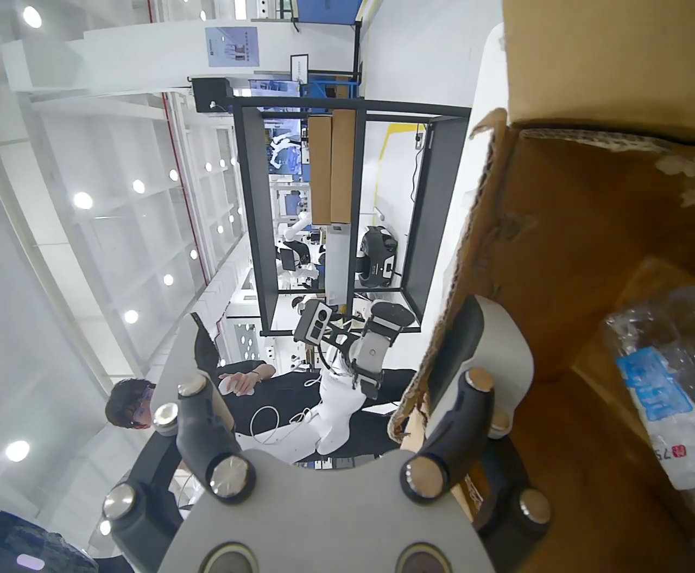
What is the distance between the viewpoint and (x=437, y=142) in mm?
936

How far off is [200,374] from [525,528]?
0.095 metres

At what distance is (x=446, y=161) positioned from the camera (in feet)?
2.964

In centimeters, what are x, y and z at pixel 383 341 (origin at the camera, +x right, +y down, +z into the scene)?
(5.8, 8.4, 37.6)

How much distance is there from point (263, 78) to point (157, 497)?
396.6 centimetres

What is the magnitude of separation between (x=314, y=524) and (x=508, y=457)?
59 millimetres

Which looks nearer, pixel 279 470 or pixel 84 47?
pixel 279 470

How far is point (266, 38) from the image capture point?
2.803 meters

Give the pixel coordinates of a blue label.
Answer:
(648, 380)

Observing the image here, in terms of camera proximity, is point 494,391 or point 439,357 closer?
point 494,391

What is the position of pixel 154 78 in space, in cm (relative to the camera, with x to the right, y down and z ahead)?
(-218.6, -239.4, 286.7)

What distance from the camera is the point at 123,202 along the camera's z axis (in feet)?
11.474

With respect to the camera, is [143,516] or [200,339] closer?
[143,516]

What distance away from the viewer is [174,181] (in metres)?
4.369

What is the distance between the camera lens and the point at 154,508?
0.061 meters

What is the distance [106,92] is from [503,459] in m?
4.582

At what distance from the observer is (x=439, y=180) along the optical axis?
0.957 m

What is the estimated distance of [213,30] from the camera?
271.6cm
